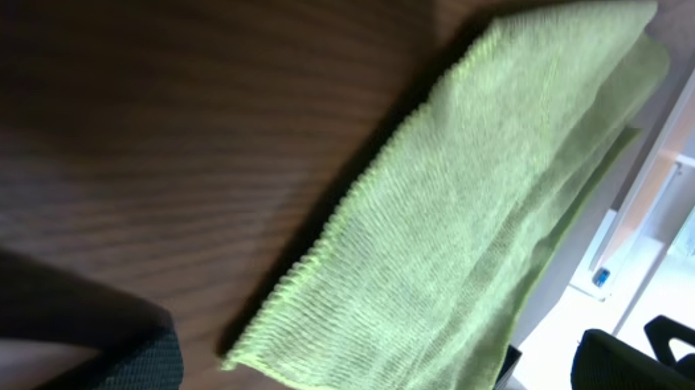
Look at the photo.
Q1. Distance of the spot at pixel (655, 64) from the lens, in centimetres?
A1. 28.7 centimetres

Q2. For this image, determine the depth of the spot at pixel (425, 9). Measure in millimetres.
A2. 114 millimetres

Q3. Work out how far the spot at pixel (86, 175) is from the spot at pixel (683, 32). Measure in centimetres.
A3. 65.2 centimetres

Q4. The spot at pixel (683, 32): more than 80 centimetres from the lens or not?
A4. No

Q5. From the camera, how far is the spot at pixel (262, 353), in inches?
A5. 5.0 inches

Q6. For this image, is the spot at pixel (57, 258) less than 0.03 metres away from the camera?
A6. No

